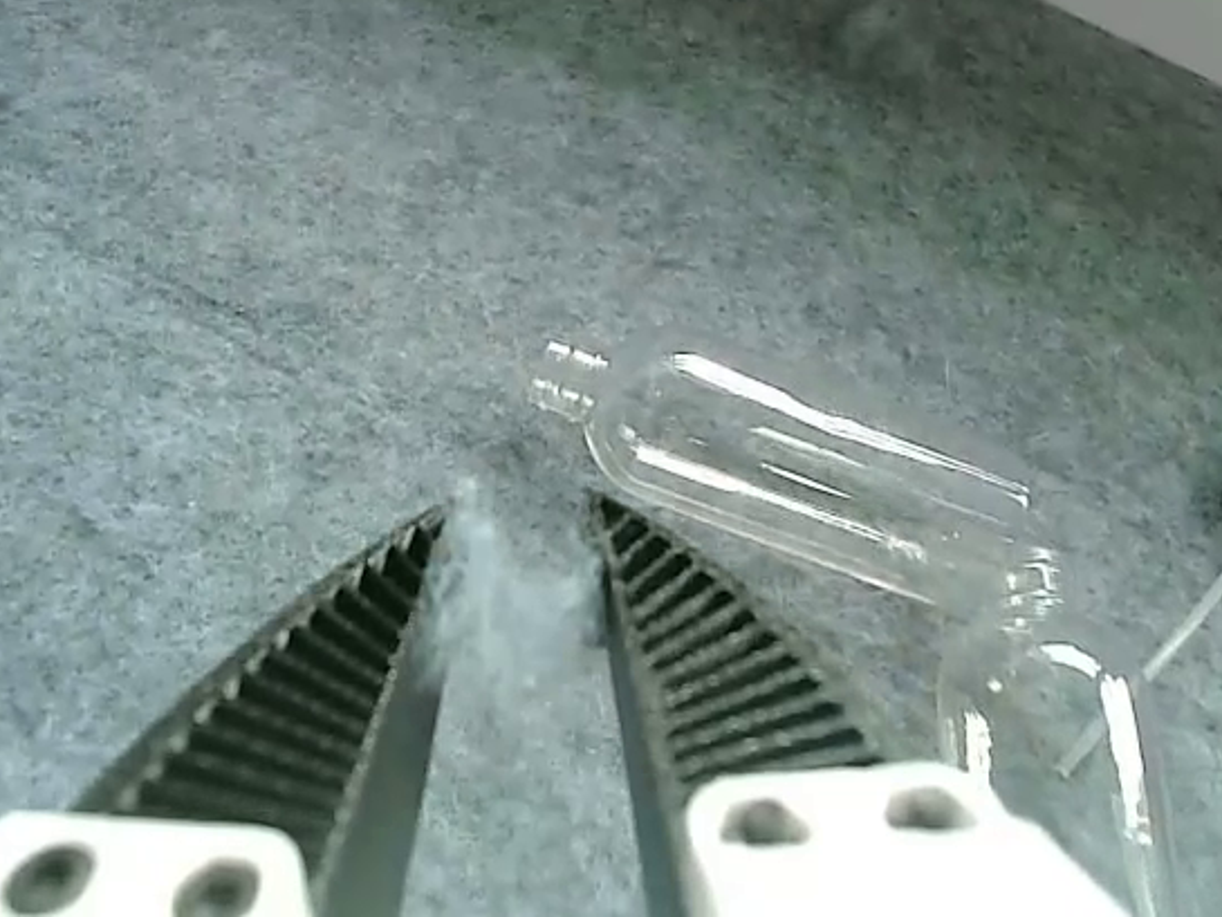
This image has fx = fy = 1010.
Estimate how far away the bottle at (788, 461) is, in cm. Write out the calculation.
True span ~ 13.3 cm
Endpoints: (541, 360), (1019, 556)
Span in the image = sqrt((1019 - 541)**2 + (556 - 360)**2) = 517 px
Depth = focal length * true span / span in the image = 1010 * 13.3 / 517 = 26.0 cm
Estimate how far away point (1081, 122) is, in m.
0.366
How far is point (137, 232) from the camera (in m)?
0.254
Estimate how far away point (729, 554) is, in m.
0.244
